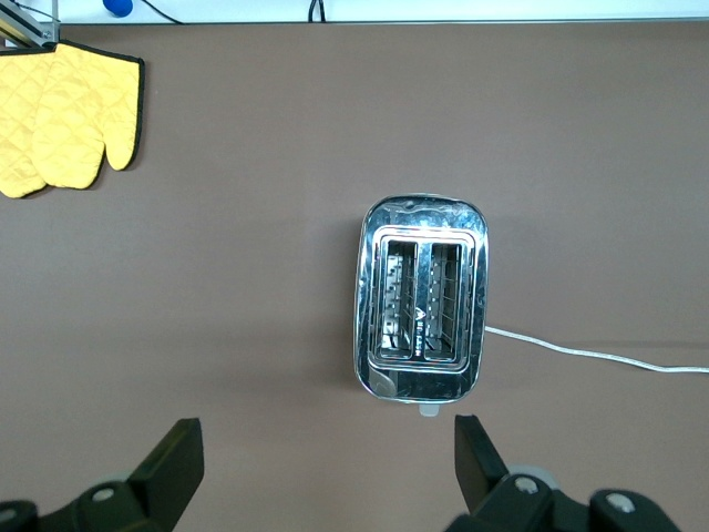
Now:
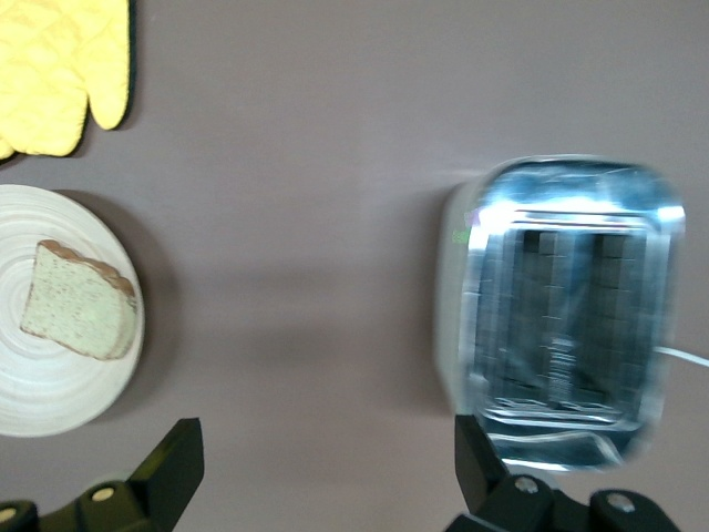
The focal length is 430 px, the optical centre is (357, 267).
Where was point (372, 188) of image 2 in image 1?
[311, 217]
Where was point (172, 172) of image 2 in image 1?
[164, 202]
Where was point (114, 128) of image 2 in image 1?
[123, 169]
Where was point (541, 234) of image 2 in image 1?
[405, 244]
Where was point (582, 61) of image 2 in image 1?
[458, 131]
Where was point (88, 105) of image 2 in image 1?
[104, 152]
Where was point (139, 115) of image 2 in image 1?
[141, 161]
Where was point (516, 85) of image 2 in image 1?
[413, 147]
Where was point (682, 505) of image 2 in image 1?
[542, 456]
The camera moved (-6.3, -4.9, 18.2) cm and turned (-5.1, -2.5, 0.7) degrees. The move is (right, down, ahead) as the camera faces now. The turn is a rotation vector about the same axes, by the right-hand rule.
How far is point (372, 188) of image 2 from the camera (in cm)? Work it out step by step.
Same point in image 1: (311, 217)
Lens distortion: small
With the camera's turn undone = (311, 217) rotated by (5.1, 2.5, -0.7) degrees = (329, 178)
Shift in x = 329 - 372 = -43 px
Pixels from centre = 329 - 357 = -28 px
Depth = (focal length * move right - pixels from centre * move ahead) / shift = (430 * (-6.3) - (-28) * 18.2) / (-43) = (-2709 - (-509.6)) / (-43) = -2199.4 / (-43) = 51.1 cm
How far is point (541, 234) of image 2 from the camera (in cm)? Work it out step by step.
Same point in image 1: (405, 244)
Lens distortion: small
With the camera's turn undone = (405, 244) rotated by (5.1, 2.5, -0.7) degrees = (424, 204)
Shift in x = 424 - 541 = -117 px
Pixels from centre = 424 - 357 = 67 px
Depth = (focal length * move right - pixels from centre * move ahead) / shift = (430 * (-6.3) - 67 * 18.2) / (-117) = (-2709 - 1219.4) / (-117) = -3928.4 / (-117) = 33.6 cm
